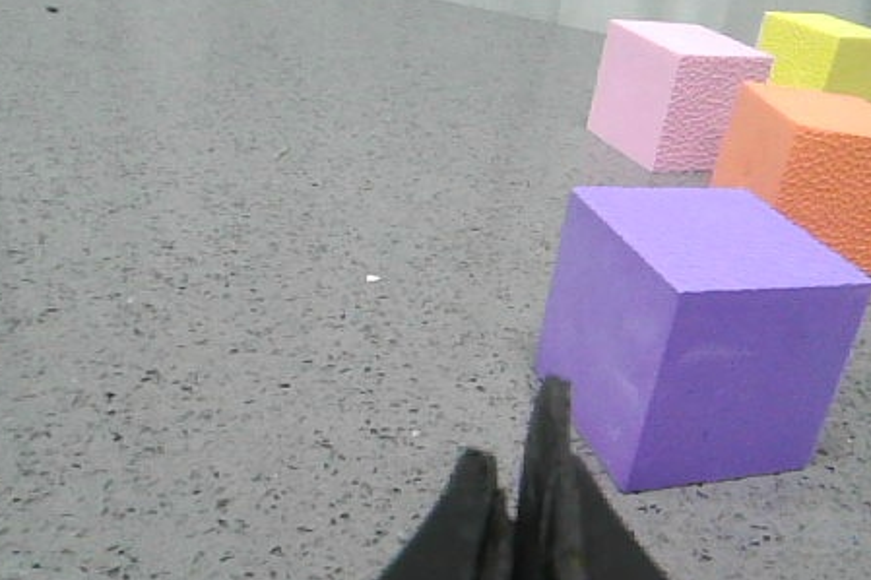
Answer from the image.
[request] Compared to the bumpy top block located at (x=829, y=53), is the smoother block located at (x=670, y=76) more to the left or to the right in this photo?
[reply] left
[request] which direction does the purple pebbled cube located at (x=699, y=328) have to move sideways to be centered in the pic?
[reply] left
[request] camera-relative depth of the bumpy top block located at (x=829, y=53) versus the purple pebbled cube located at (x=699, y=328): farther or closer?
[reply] farther
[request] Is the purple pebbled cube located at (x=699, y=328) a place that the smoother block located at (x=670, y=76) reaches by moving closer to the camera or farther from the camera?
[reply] closer
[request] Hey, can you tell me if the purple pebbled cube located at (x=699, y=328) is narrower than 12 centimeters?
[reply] Yes
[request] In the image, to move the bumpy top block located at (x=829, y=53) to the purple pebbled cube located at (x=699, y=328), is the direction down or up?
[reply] down
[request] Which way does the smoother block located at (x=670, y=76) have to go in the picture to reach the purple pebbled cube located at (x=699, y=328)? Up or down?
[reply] down
